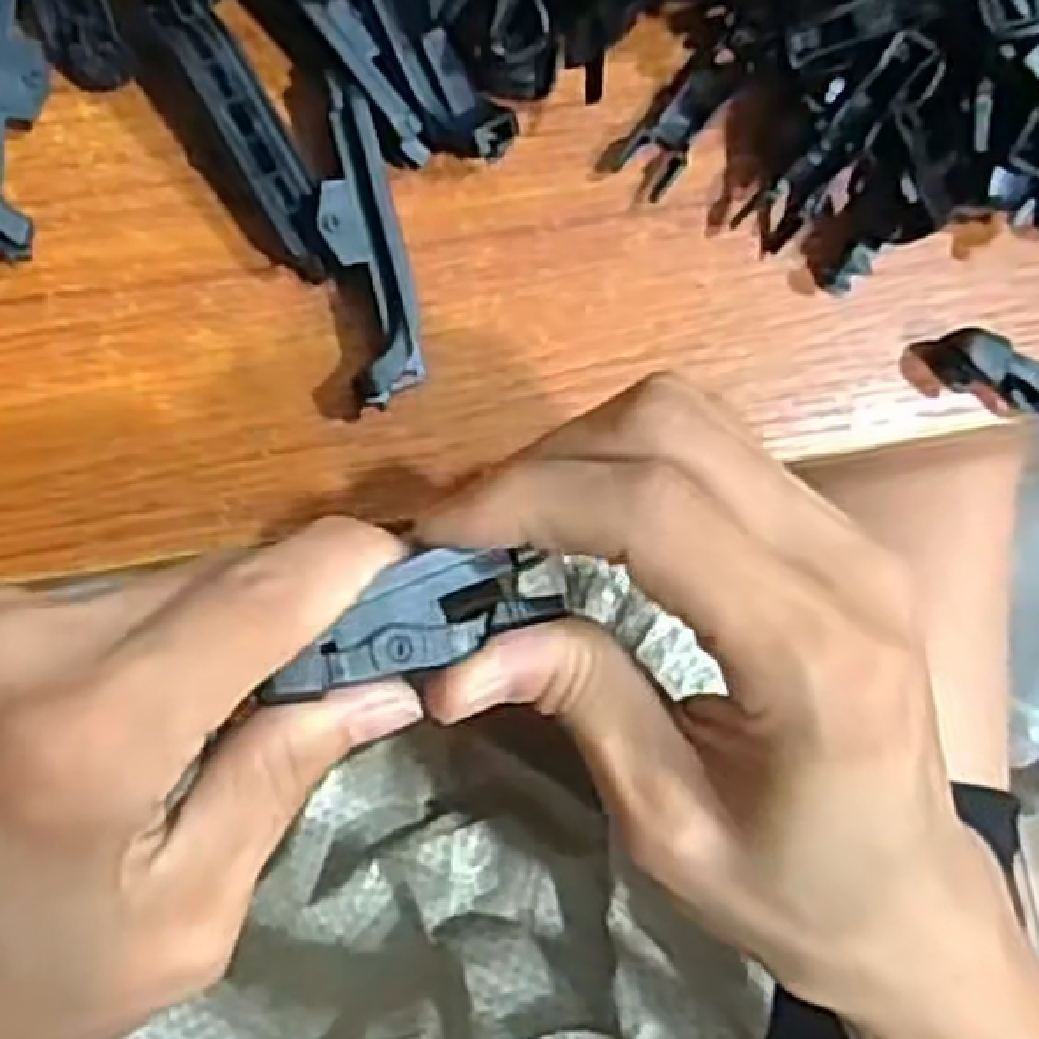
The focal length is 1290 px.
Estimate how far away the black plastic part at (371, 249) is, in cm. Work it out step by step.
Endpoints: (326, 70), (401, 393)
Actual size: about 7.4 cm
Apparent size = sqrt((401 - 326)^2 + (393 - 70)^2) = 332 px
Distance = focal length * actual size / apparent size = 1290 * 7.4 / 332 = 28.8 cm
